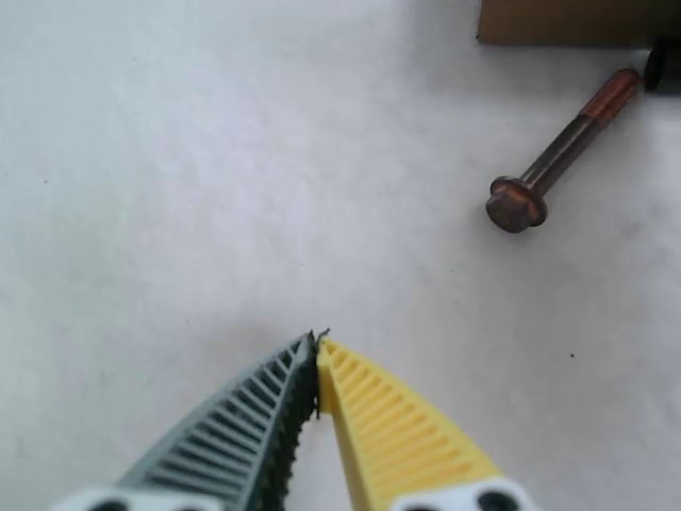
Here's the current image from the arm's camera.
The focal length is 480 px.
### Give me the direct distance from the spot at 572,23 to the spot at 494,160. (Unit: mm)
54 mm

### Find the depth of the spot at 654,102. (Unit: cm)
16.7 cm

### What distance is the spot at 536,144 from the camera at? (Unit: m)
0.169 m

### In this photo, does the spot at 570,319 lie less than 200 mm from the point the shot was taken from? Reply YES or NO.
YES

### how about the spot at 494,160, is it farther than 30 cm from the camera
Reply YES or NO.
NO

